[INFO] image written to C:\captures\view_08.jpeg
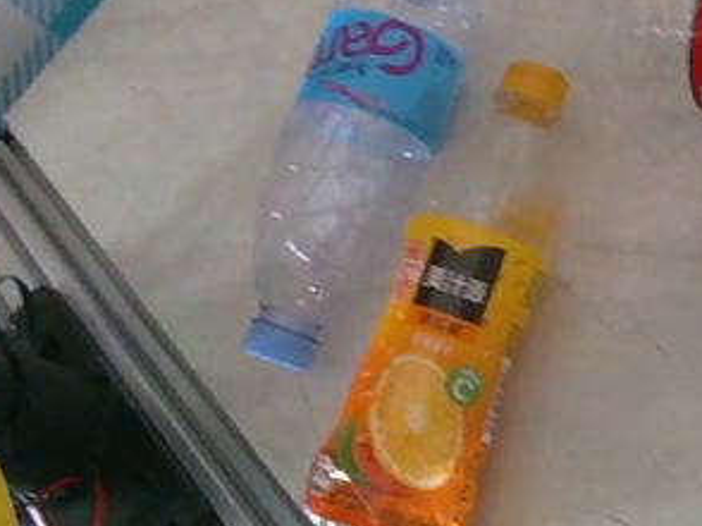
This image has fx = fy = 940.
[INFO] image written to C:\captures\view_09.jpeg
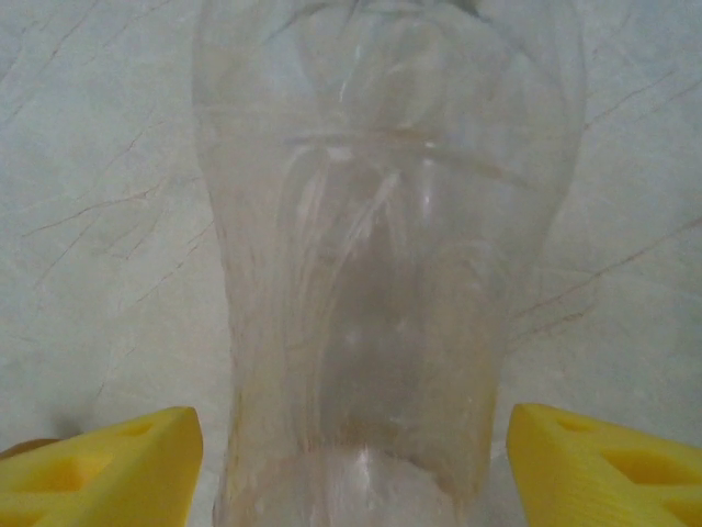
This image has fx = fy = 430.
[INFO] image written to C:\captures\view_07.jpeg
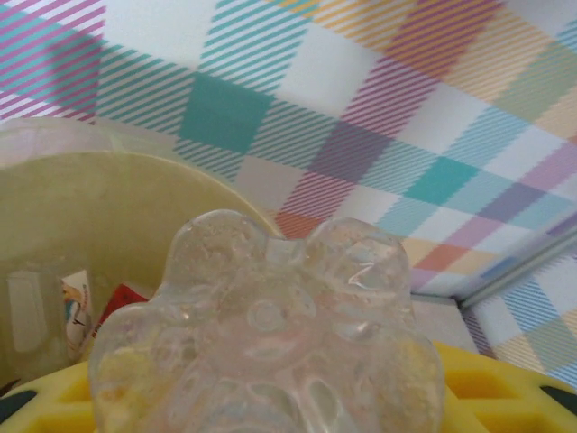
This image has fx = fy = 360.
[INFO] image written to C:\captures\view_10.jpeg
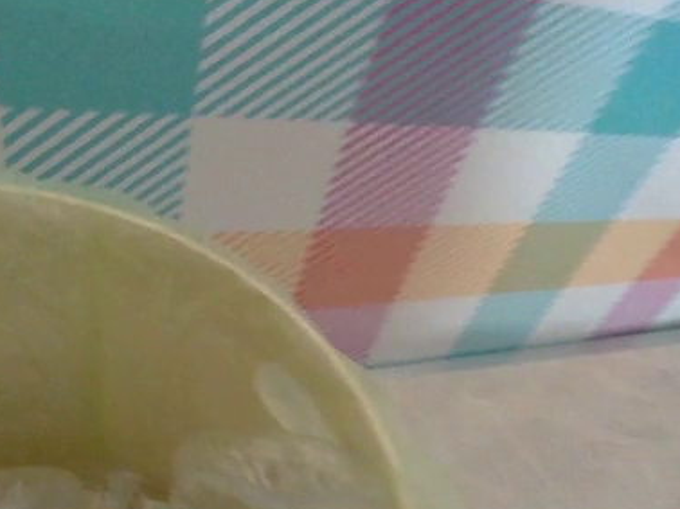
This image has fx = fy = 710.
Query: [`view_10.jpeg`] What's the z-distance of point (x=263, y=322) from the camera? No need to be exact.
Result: 255 mm.
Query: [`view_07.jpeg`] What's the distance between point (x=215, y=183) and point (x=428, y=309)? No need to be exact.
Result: 667 mm.
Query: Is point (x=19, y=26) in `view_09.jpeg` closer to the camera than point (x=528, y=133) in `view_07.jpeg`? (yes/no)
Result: Yes.
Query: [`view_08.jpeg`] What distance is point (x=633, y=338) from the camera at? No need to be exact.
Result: 377 mm.
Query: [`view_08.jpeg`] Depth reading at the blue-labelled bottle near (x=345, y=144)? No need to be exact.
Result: 419 mm.
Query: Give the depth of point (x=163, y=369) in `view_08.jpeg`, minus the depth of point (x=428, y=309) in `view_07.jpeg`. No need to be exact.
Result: -293 mm.
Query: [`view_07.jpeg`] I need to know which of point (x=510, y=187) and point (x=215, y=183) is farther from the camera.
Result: Point (x=510, y=187).
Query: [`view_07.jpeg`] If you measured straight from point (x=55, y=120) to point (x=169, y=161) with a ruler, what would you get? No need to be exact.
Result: 92 mm.
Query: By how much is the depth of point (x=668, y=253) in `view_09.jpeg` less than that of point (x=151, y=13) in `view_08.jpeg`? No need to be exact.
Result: 536 mm.
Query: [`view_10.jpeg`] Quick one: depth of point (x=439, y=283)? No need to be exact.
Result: 566 mm.
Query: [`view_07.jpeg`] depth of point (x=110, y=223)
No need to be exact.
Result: 350 mm.
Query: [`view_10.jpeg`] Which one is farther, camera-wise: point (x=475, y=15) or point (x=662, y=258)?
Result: Point (x=662, y=258).
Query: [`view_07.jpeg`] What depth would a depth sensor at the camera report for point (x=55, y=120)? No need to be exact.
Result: 276 mm.
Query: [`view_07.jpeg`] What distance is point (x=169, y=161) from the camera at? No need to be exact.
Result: 317 mm.
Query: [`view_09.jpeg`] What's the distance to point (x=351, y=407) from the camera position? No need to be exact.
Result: 124 mm.
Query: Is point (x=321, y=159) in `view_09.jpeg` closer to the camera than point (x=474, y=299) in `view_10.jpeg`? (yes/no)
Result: Yes.
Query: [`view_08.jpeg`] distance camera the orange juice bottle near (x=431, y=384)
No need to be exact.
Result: 358 mm.
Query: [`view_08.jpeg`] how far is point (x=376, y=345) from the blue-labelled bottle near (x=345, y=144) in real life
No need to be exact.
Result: 95 mm.
